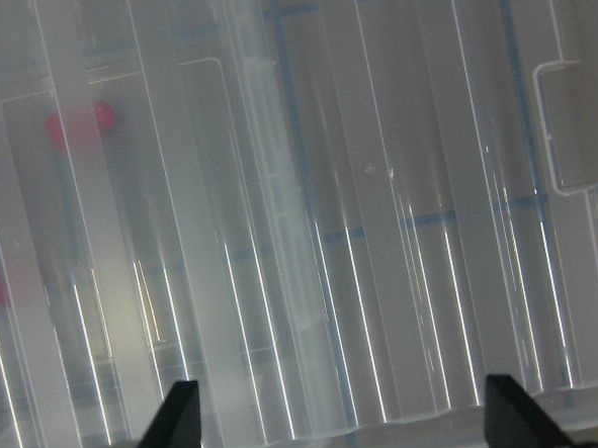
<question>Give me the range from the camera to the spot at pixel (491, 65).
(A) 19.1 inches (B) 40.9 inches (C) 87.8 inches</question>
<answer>A</answer>
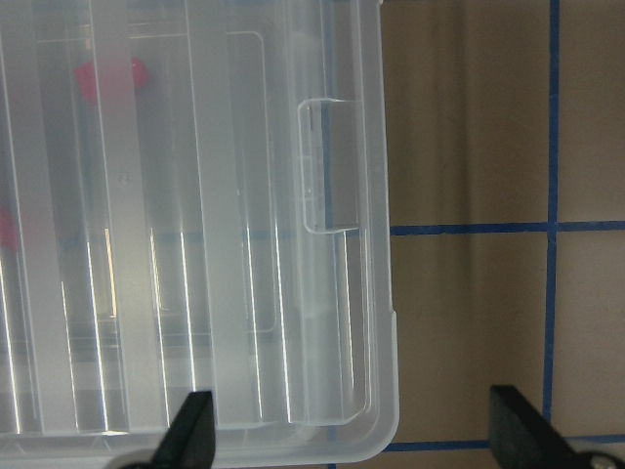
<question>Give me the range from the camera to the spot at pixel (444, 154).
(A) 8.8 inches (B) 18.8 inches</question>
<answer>B</answer>
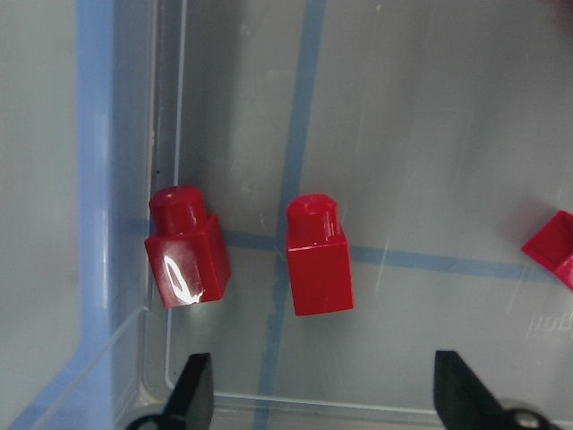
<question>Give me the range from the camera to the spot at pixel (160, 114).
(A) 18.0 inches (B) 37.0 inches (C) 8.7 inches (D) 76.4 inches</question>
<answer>C</answer>
